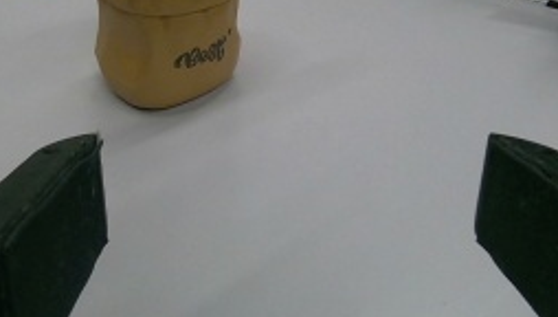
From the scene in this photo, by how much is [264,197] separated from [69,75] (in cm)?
15.0

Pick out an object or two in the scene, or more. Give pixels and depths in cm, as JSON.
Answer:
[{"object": "holder", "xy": [168, 34], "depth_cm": 23.7}]

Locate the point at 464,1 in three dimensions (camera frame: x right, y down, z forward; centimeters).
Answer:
(15.8, -13.5, 41.2)

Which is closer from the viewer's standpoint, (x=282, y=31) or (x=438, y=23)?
(x=282, y=31)

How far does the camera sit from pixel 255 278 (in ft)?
0.666

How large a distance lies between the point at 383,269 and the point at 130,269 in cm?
10.8

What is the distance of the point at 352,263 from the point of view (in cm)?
21.4

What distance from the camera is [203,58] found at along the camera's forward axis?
0.258 metres

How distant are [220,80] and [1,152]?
0.414 ft

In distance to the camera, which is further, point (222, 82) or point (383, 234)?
point (222, 82)

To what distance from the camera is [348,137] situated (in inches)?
10.71

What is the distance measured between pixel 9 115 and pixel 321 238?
18.3cm

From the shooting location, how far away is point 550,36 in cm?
38.2

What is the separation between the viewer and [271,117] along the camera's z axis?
0.277 m

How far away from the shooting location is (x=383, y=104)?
298 mm

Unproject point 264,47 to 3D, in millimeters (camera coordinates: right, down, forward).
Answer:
(-10, -78, 330)

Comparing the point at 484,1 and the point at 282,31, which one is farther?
the point at 484,1

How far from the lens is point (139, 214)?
21.9 cm
